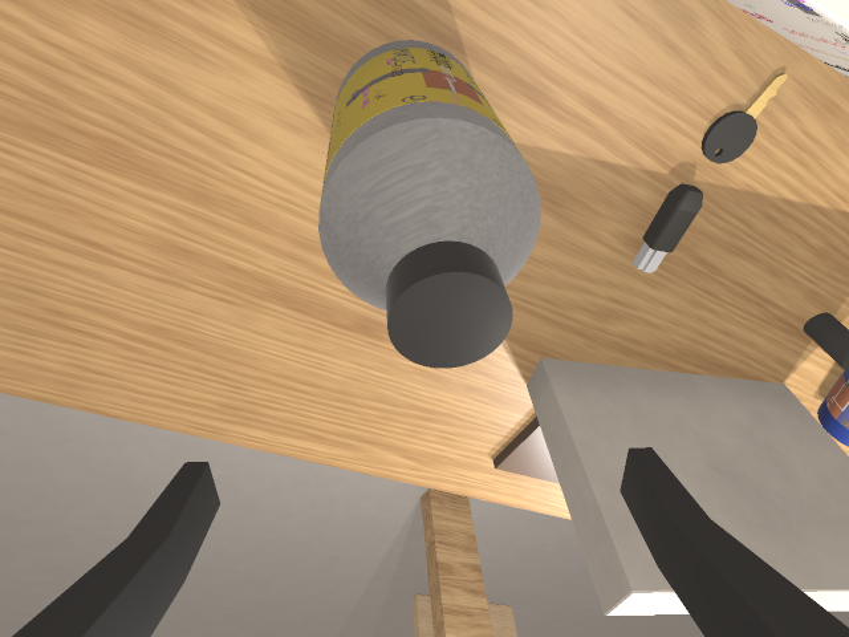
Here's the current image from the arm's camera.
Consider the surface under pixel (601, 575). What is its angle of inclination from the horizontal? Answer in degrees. 90
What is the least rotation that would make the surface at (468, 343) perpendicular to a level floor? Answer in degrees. 90
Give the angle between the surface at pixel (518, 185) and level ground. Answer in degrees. 54
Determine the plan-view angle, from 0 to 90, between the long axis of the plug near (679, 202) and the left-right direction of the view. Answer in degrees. 77
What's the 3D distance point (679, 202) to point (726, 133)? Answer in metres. 0.04
